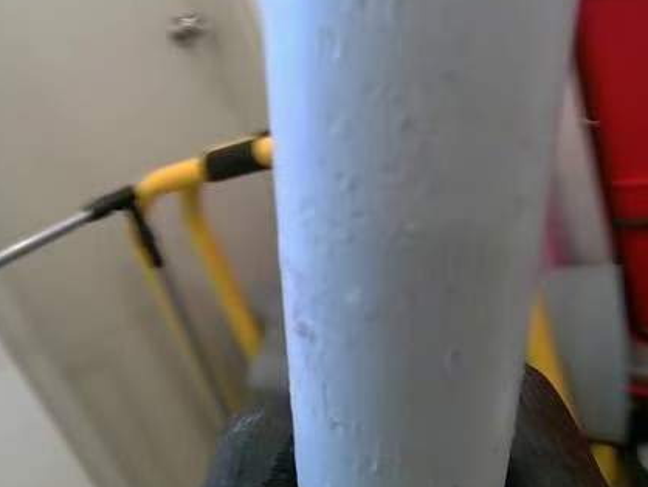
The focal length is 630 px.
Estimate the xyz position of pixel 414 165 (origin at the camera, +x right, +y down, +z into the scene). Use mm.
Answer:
(7, -6, 51)

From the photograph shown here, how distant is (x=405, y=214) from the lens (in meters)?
0.053

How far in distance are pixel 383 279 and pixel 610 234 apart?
93.2cm

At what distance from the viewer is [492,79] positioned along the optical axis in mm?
49

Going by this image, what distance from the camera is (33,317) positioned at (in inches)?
35.91

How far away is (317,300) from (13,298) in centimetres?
94.1

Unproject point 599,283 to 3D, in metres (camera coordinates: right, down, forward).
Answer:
(0.372, 0.053, 0.851)

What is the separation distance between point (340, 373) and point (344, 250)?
0.46 inches

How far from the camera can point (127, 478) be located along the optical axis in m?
1.060

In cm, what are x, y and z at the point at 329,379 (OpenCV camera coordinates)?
(0.1, 1.3, 5.9)

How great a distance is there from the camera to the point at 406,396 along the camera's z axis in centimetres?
5.8

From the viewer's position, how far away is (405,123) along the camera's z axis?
0.163 ft

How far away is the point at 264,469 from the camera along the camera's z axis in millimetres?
64

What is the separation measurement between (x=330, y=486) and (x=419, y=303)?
2.1 centimetres

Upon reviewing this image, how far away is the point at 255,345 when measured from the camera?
3.407 ft

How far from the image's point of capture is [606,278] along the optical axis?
33.49 inches
